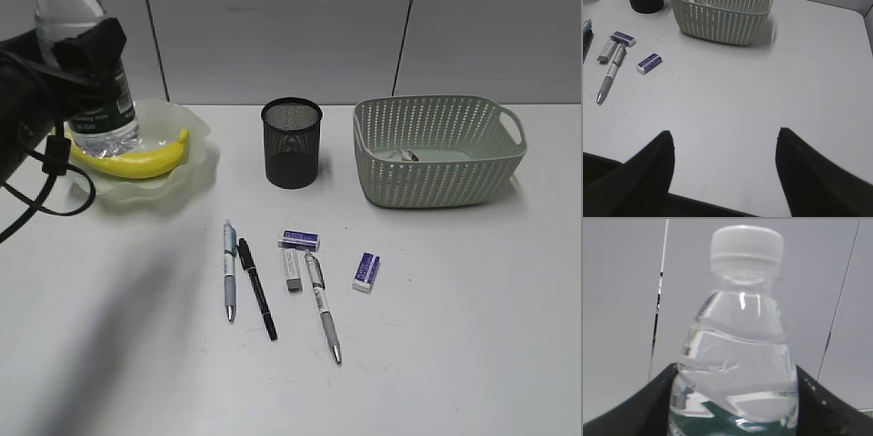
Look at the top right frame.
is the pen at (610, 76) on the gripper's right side no
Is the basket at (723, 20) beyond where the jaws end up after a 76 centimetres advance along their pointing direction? no
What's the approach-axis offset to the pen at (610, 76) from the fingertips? about 0.292 metres
